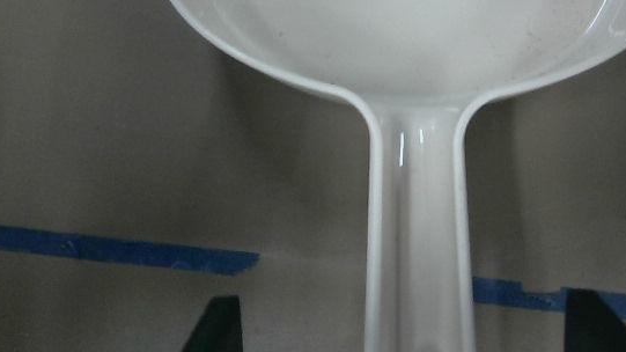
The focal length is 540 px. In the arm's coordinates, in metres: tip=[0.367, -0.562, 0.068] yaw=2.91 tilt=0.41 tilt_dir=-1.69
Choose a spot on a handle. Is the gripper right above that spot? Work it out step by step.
Handle: pixel (419, 330)
Spot straight below the gripper: (398, 305)
Gap right in the picture ≈ 0.005 m
Gap up in the picture ≈ -0.007 m
Picture right, in the arm's axes = (cos(yaw), sin(yaw)) = (cos(2.91), sin(2.91)) = (-0.973, 0.230)
Picture up, in the arm's axes = (-sin(yaw), cos(yaw)) = (-0.230, -0.973)
Move = gap right · picture right + gap up · picture up = 0.005 · (-0.973, 0.230) + (-0.007) · (-0.230, -0.973) = (-0.003, 0.008) m
New position = tip + move = (0.367, -0.562) + (-0.003, 0.008) = (0.364, -0.554) m
Length of the move = √((-0.003)² + 0.008²) = 0.009 m
Lined up (within 0.02 m)? 0.009 < 0.02, so yes
